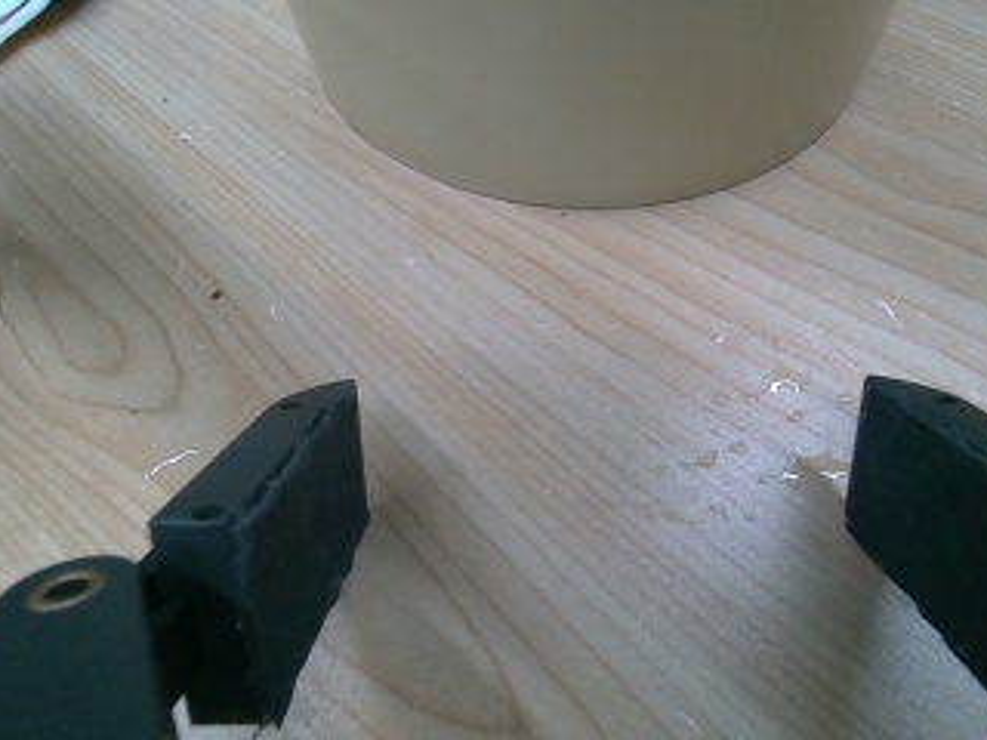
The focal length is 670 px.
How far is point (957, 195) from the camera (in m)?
0.14
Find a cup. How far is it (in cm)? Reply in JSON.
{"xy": [606, 103], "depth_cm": 11.4}
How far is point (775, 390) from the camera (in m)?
0.11
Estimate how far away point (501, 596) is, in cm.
9.7
